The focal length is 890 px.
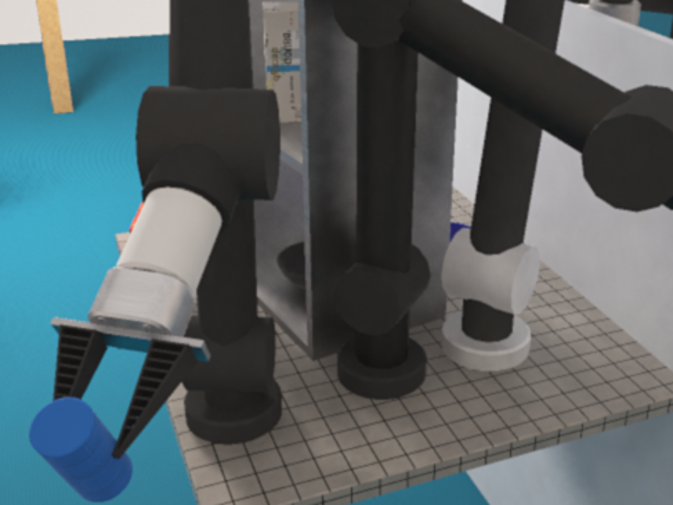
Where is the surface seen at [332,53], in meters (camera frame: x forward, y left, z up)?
(1.113, 0.005, 0.248)

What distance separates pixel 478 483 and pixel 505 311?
2.835 ft

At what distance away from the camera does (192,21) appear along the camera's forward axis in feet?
2.600

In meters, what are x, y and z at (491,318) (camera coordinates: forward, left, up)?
(1.255, -0.220, -0.095)

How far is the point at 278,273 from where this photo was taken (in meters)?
1.506

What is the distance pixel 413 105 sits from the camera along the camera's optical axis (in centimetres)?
106.7

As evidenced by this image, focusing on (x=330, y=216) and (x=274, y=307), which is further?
(x=274, y=307)

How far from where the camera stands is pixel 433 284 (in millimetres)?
1361

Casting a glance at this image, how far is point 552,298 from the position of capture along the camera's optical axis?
1.451 meters

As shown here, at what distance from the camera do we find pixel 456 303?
4.724ft

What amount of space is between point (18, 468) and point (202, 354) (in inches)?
64.51

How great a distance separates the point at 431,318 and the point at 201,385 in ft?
1.376

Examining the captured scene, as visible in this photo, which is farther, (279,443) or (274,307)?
(274,307)

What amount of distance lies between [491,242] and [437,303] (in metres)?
0.202

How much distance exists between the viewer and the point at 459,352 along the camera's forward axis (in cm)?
126.9

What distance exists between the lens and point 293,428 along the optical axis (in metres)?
1.166
